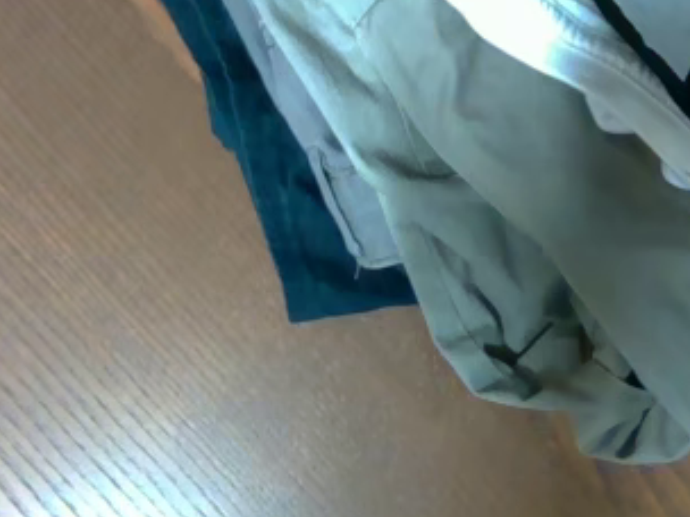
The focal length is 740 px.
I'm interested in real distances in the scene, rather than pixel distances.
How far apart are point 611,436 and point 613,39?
0.14m

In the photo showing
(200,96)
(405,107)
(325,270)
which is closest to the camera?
(405,107)

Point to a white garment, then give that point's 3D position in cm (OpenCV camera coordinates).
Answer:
(529, 21), at (5.9, -7.5, 23.3)

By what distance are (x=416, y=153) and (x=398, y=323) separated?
0.288 feet

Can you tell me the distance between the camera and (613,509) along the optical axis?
0.31 m

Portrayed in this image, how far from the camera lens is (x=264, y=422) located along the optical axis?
31.2 centimetres

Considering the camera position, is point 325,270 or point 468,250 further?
point 325,270

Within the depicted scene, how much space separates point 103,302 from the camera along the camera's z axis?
1.046ft

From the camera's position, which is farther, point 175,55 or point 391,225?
point 175,55

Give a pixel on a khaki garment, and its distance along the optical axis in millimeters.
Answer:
(548, 234), 234 millimeters

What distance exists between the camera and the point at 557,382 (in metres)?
0.25

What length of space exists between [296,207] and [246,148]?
1.28 inches

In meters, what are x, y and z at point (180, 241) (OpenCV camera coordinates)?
(-0.068, -0.007, 0.324)

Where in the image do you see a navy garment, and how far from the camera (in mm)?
(241,121), 317 mm

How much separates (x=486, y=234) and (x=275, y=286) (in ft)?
0.34

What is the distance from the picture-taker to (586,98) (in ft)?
0.80

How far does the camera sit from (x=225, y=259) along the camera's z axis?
12.71 inches

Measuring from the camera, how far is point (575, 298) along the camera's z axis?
0.24 m

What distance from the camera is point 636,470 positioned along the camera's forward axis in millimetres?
313

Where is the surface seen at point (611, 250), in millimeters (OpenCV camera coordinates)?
(86, -3, 230)
